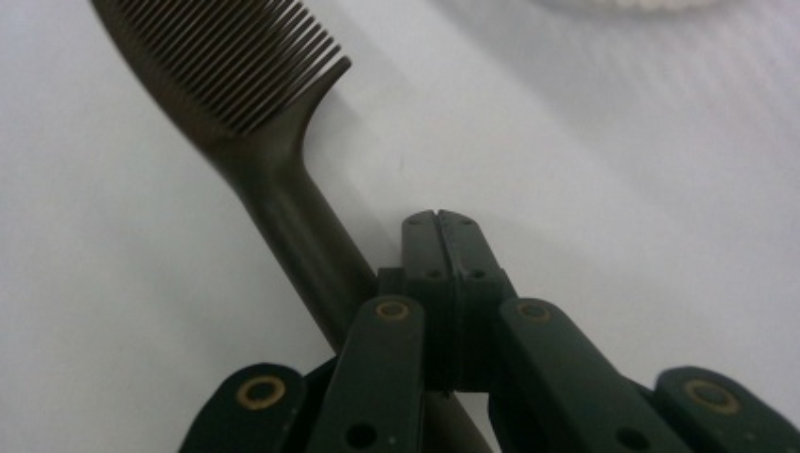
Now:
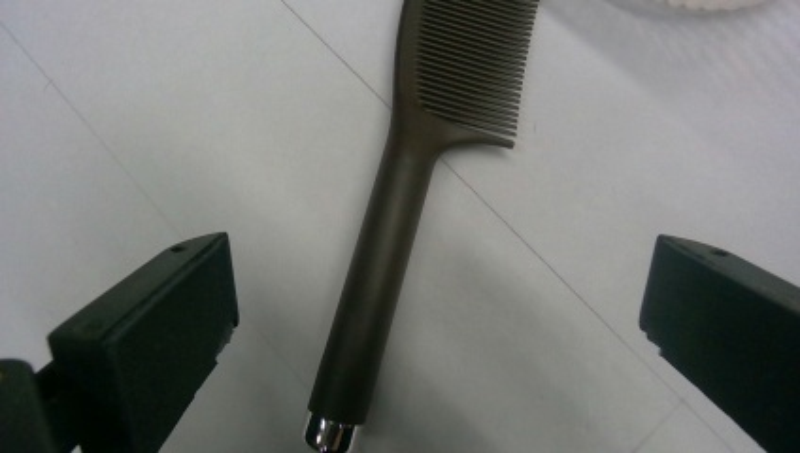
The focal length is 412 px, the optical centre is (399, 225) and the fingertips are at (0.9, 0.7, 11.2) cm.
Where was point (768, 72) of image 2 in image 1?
[725, 99]
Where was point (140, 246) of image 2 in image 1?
out of view
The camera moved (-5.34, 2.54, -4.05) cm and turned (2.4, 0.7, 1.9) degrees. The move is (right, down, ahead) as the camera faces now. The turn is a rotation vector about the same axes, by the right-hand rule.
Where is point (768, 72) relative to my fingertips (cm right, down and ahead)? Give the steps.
Match in image 1: (725, 99)
Lens distortion: small
Without the rotation = (725, 99) rotated by (-2.4, -0.7, -1.9) degrees = (709, 108)
Parallax in x = 709 - 768 = -59 px
Pixels from centre = 709 - 399 = 310 px
Depth = (focal length * move right - pixels from centre * move ahead) / parallax = (412 * (-5.34) - 310 * (-4.05)) / (-59) = (-2200.08 - (-1255.5)) / (-59) = -944.58 / (-59) = 16.0 cm
Right of the camera ≈ 14.5 cm
Down from the camera ≈ -6.0 cm
Offset = (right, down, depth) - fingertips = (14.5, -6.0, 16.0) - (0.9, 0.7, 11.2) = (13.6, -6.7, 4.8) cm
Between the fingers? no
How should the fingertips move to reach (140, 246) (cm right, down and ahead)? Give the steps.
Match in image 1: out of view, so can't triangulate
Depth ≈ 15.5 cm
Right of the camera = (x - centre x) * depth / focal length = (140 - 399) * 15.5 / 412 = -9.7 cm
Down from the camera = (y - centre y) * depth / focal length = (246 - 225) * 15.5 / 412 = 0.8 cm
Offset = (right, down, depth) - fingertips = (-9.7, 0.8, 15.5) - (0.9, 0.7, 11.2) = (-10.6, 0.1, 4.3) cm
Between the fingers? no
